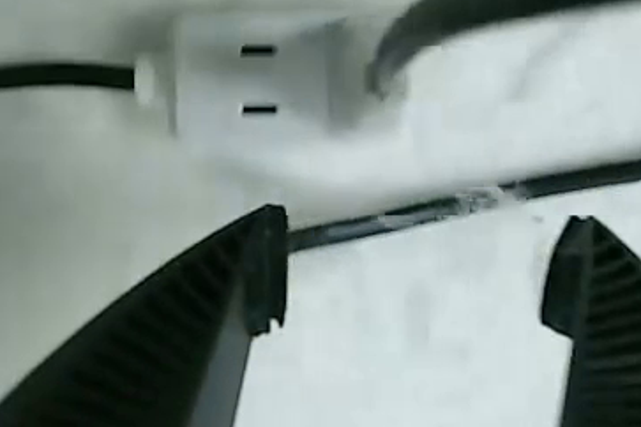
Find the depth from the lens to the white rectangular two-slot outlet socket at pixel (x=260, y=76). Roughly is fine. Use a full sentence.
The camera is separated from the white rectangular two-slot outlet socket at pixel (x=260, y=76) by 0.16 metres.
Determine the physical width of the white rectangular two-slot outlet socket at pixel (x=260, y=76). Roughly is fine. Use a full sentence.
Edge to edge, the white rectangular two-slot outlet socket at pixel (x=260, y=76) spans 0.03 metres.
